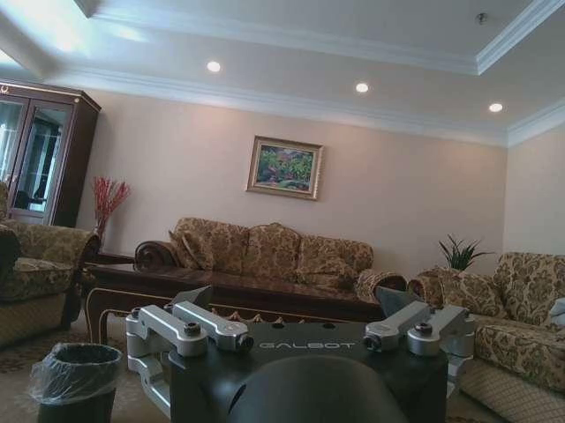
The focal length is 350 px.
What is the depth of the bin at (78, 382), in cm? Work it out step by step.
Real size ≈ 25.8 cm
Edges: (30, 382), (116, 382)
Apparent size = 116 − 30 = 86 px
Distance = focal length × real size ÷ apparent size = 350 × 25.8 ÷ 86 = 105.0 cm
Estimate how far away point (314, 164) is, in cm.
396.1
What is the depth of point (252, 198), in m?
3.896
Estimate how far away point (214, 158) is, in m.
3.934
